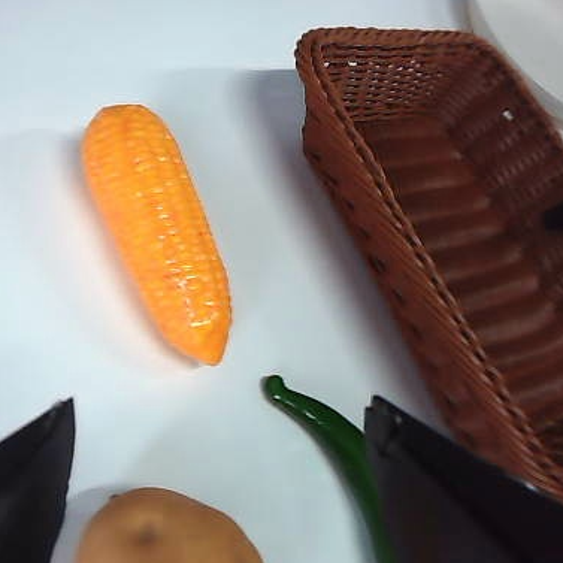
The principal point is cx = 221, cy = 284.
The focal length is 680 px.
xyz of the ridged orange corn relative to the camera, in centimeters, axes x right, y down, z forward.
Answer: (-3.9, -5.3, 31.4)
